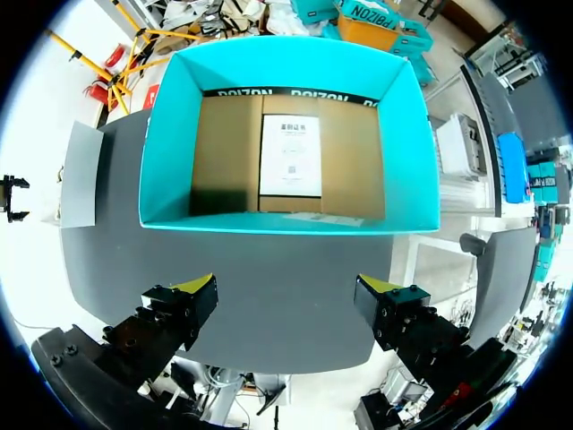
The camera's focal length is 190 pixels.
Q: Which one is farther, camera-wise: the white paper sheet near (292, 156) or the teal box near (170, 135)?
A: white paper sheet
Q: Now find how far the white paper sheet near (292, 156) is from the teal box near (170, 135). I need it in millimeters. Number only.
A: 223
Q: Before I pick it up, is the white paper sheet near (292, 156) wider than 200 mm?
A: no
